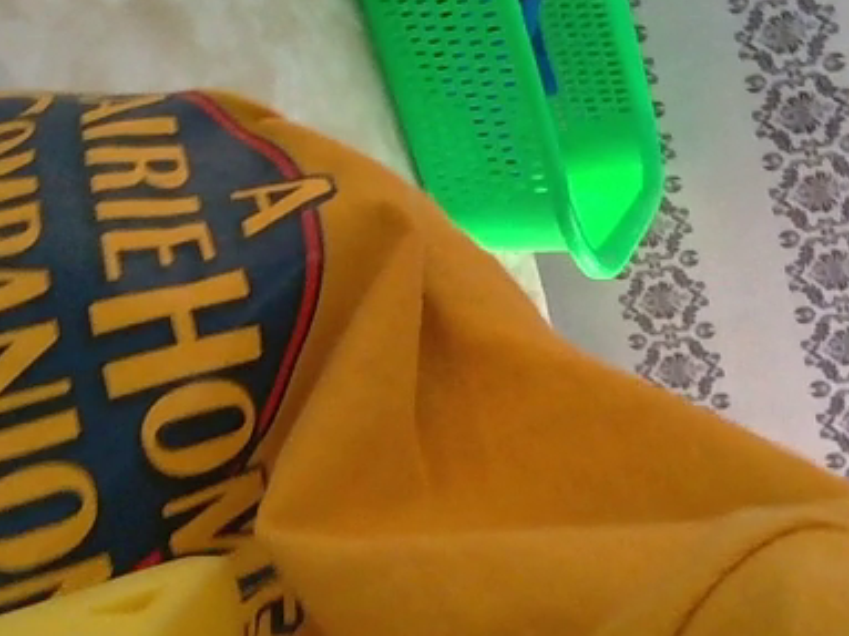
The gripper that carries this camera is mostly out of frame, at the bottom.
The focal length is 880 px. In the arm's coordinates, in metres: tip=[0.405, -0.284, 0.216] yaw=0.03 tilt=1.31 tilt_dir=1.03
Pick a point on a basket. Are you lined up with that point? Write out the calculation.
Basket: at (488, 18)
Going straight down, the gripper lands: left of the picture
Offset right in the picture ≈ 0.205 m
Offset up in the picture ≈ 0.316 m
Picture right, in the arm's axes = (cos(yaw), sin(yaw)) = (cos(0.03), sin(0.03)) = (1.000, 0.030)
Picture up, in the arm's axes = (-sin(yaw), cos(yaw)) = (-0.030, 1.000)
Move = offset right × picture right + offset up × picture up = 0.205 × (1.000, 0.030) + 0.316 × (-0.030, 1.000) = (0.196, 0.322) m
New position = tip + move = (0.405, -0.284) + (0.196, 0.322) = (0.601, 0.038) m
Distance to move = √(0.196² + 0.322²) = 0.377 m
Lined up (within 0.02 m)? 0.377 ≥ 0.02, so no
